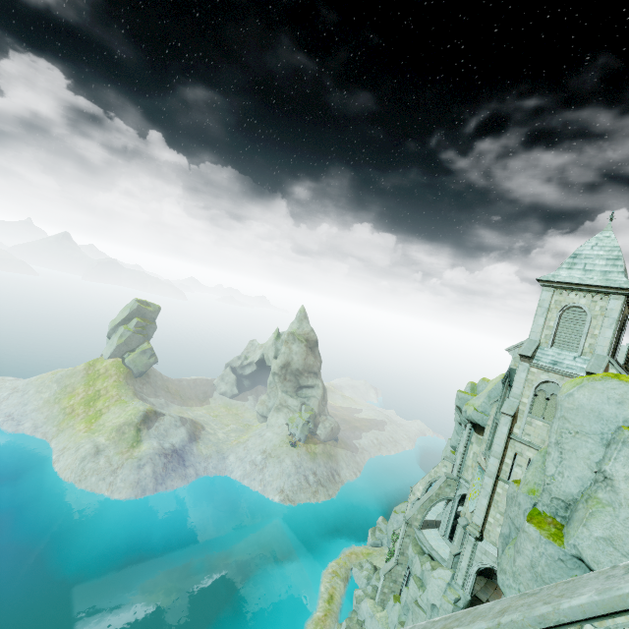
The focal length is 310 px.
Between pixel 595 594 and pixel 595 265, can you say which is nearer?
pixel 595 594

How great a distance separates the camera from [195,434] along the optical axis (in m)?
64.3

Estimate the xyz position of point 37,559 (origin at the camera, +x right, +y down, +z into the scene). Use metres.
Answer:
(-35.71, 31.65, 40.59)

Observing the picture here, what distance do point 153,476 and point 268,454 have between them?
20.4 meters

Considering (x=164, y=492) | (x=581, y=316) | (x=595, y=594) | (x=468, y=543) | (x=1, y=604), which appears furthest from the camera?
(x=164, y=492)

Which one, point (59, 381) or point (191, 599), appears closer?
point (191, 599)

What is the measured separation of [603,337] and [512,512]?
19948mm

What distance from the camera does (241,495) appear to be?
5706cm

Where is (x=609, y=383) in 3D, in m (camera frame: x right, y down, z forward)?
(7.46, 1.75, 7.95)

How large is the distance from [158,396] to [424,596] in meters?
65.8

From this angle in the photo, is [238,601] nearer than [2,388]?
Yes

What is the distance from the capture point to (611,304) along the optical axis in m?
22.3

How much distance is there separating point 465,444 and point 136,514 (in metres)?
47.9

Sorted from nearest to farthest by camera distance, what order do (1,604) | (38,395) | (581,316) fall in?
(581,316) < (1,604) < (38,395)

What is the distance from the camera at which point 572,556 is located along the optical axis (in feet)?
24.3

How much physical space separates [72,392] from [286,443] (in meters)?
45.4

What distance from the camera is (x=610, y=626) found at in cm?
377

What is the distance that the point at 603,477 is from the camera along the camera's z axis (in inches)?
292

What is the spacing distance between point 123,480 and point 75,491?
6.48 m

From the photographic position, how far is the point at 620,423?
7.60 meters

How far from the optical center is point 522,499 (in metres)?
9.09

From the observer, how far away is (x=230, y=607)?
40094 millimetres

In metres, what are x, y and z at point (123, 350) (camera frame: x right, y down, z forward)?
(-44.26, 8.31, 72.81)
